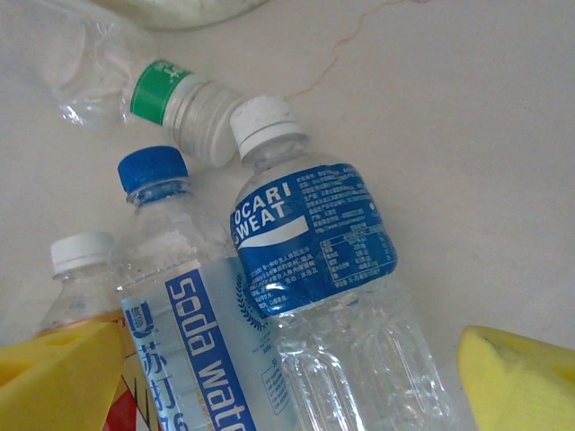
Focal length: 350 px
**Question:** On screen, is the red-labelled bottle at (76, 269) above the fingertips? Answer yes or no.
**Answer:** yes

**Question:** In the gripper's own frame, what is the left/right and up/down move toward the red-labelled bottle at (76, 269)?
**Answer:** 10.5 cm left; 2.9 cm down

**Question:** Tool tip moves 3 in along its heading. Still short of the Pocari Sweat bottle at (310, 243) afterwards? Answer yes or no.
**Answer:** no

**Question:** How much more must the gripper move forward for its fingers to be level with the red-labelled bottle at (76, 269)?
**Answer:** 7.2 cm

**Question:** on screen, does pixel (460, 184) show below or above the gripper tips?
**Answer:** above

